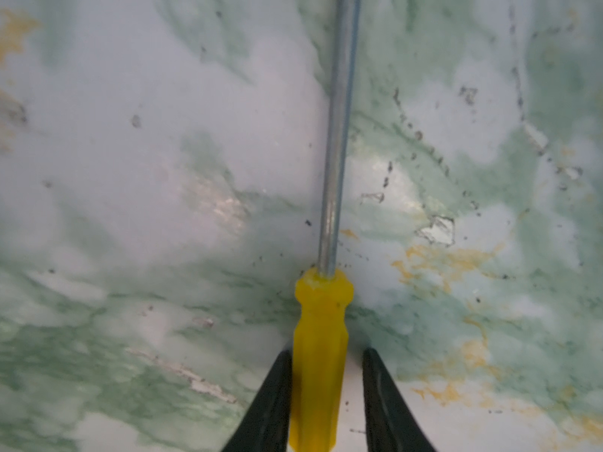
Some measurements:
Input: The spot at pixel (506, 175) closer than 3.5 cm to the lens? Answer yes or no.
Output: no
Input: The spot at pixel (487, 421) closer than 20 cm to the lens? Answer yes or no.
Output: yes
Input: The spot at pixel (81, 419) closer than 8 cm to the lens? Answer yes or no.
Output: no
